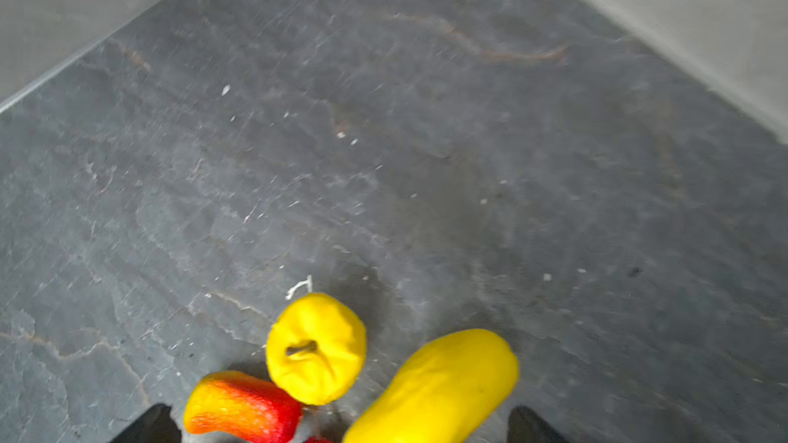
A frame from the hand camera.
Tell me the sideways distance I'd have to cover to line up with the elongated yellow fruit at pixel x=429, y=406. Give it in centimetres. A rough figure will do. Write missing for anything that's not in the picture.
Just about 5 centimetres to the right.
